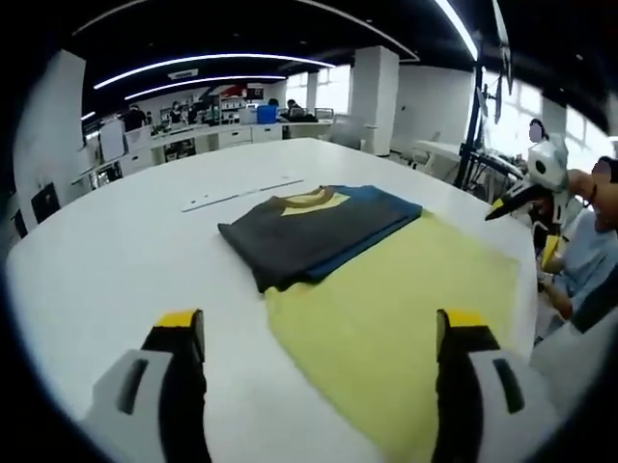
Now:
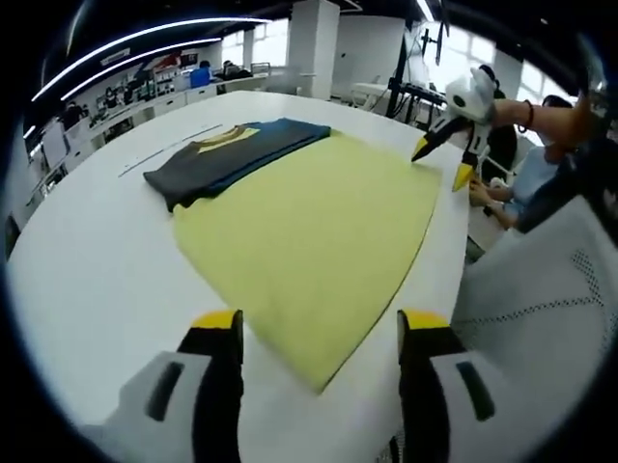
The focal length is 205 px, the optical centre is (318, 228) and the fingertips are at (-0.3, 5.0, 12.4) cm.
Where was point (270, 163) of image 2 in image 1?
[370, 248]
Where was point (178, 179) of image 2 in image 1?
[265, 248]
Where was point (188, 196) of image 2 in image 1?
[286, 279]
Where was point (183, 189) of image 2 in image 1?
[279, 268]
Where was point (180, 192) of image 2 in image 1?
[275, 271]
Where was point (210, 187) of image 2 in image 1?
[311, 272]
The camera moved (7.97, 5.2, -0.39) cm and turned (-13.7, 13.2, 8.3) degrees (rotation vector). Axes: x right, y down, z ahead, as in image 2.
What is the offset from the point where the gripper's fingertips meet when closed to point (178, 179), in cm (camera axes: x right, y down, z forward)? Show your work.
Same point in image 1: (265, 248)
Lens distortion: too large to triangulate
Estimated depth: about 24.6 cm
Right of the camera: about -20.9 cm
Down from the camera: about -7.2 cm
Offset = (right, down, depth) - fingertips = (-20.9, -7.2, 24.6) - (-0.3, 5.0, 12.4) = (-20.6, -12.2, 12.2) cm
Is that point where the fingertips would close? no
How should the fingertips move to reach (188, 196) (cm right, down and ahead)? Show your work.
Same point in image 1: (286, 279)
Lens distortion: too large to triangulate
Estimated depth: about 21.7 cm
Right of the camera: about -16.3 cm
Down from the camera: about -4.0 cm
Offset = (right, down, depth) - fingertips = (-16.3, -4.0, 21.7) - (-0.3, 5.0, 12.4) = (-16.0, -9.0, 9.3) cm
Is that point where the fingertips would close? no
